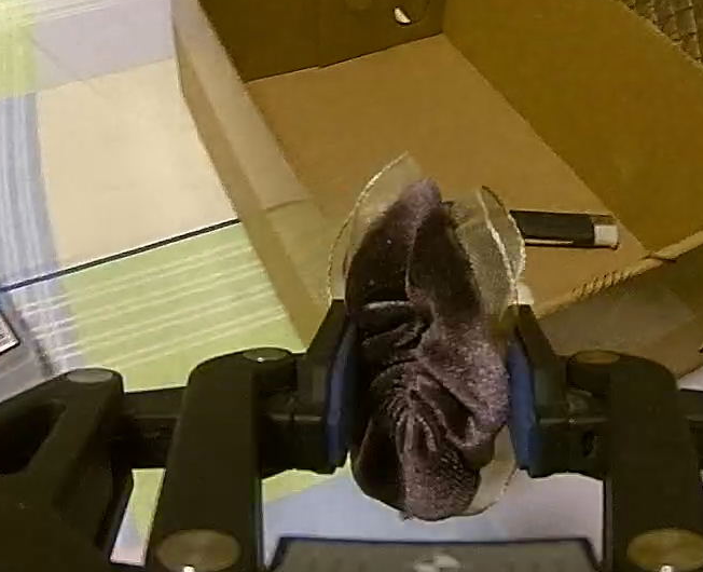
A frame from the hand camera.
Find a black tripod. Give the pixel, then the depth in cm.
not in the image

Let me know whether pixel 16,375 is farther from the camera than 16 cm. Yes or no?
yes

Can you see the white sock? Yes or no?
no

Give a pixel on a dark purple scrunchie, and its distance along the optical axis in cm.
430,316, 13.5 cm

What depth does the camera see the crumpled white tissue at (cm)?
crumpled white tissue not found

